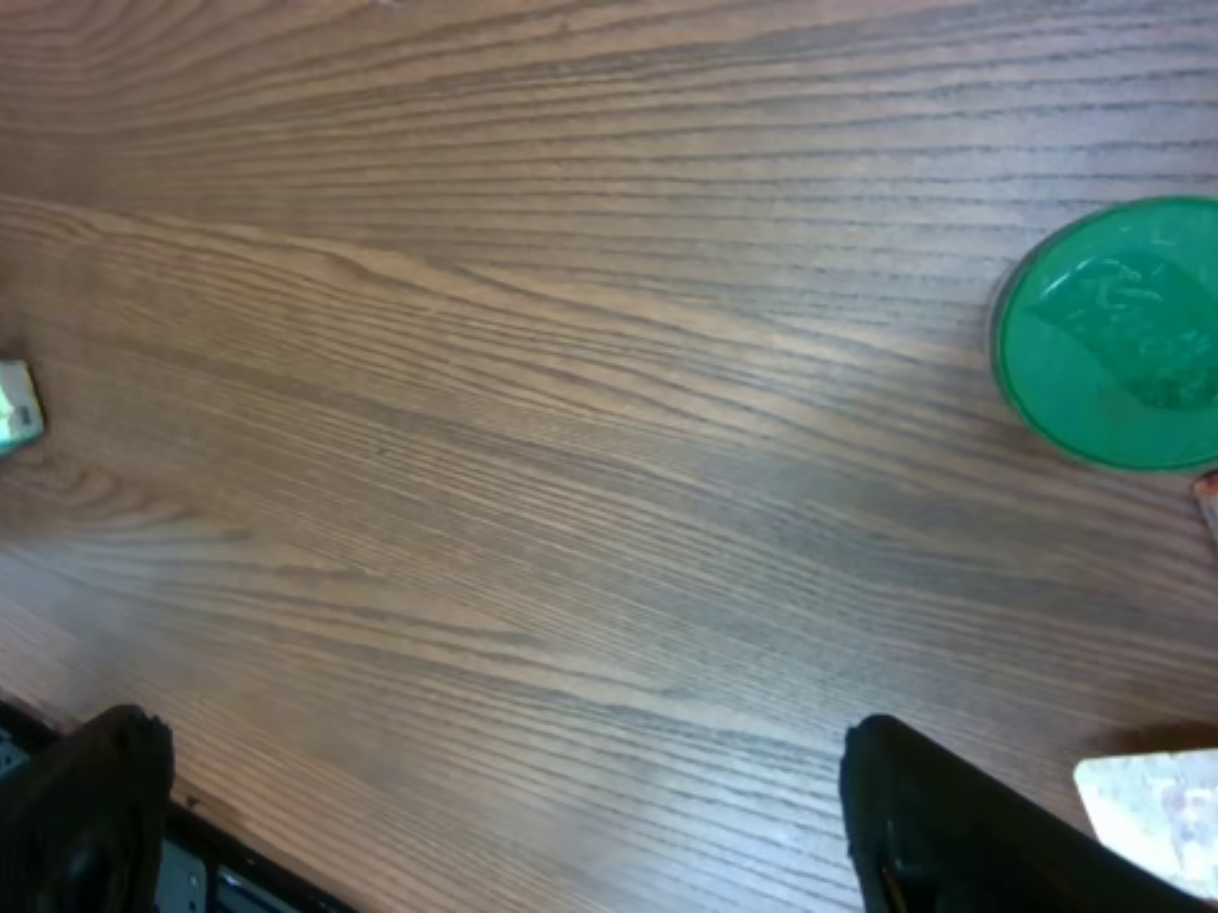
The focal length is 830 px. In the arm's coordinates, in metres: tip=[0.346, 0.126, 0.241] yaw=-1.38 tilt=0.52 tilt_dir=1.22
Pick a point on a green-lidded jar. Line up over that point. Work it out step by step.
Green-lidded jar: pixel (1165, 320)
Going straight down, the gripper lands at: (810, 447)
Gap right in the image ≈ 0.089 m
Gap up in the image ≈ 0.049 m
Image right, in the arm's axes = (cos(yaw), sin(yaw)) = (cos(-1.38), sin(-1.38)) = (0.190, -0.982)
Image up, in the arm's axes = (-sin(yaw), cos(yaw)) = (0.982, 0.190)
Move = gap right × image right + gap up × image up = 0.089 × (0.190, -0.982) + 0.049 × (0.982, 0.190) = (0.065, -0.078) m
Goal = tip + move = (0.346, 0.126) + (0.065, -0.078) = (0.411, 0.048) m
Distance to move = √(0.065² + (-0.078)²) = 0.102 m
Lined up before the move (within 0.02 m)? 0.102 ≥ 0.02, so no
